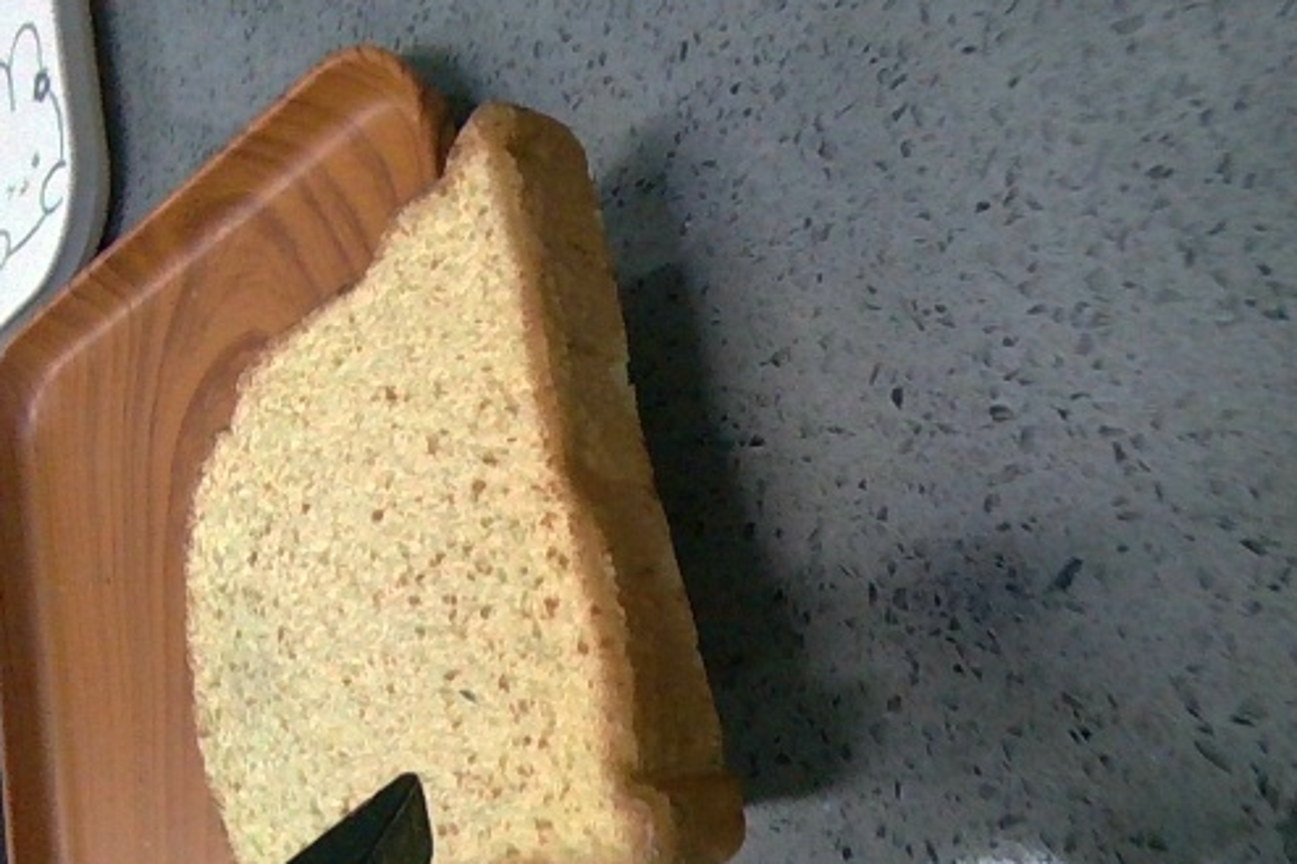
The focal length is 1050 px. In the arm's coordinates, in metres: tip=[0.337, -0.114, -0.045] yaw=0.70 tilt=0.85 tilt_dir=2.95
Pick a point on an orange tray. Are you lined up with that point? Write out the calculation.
Orange tray: at (111, 397)
Where the gripper would land if it went straight down: (1028, 768)
Gap right in the picture ≈ -0.265 m
Gap up in the picture ≈ 0.086 m
Picture right, in the arm's axes = (cos(yaw), sin(yaw)) = (cos(0.70), sin(0.70)) = (0.765, 0.644)
Picture up, in the arm's axes = (-sin(yaw), cos(yaw)) = (-0.644, 0.765)
Move = gap right × picture right + gap up × picture up = -0.265 × (0.765, 0.644) + 0.086 × (-0.644, 0.765) = (-0.258, -0.105) m
New position = tip + move = (0.337, -0.114) + (-0.258, -0.105) = (0.079, -0.219) m
Distance to move = √((-0.258)² + (-0.105)²) = 0.279 m
Lined up (within 0.02 m)? 0.279 ≥ 0.02, so no
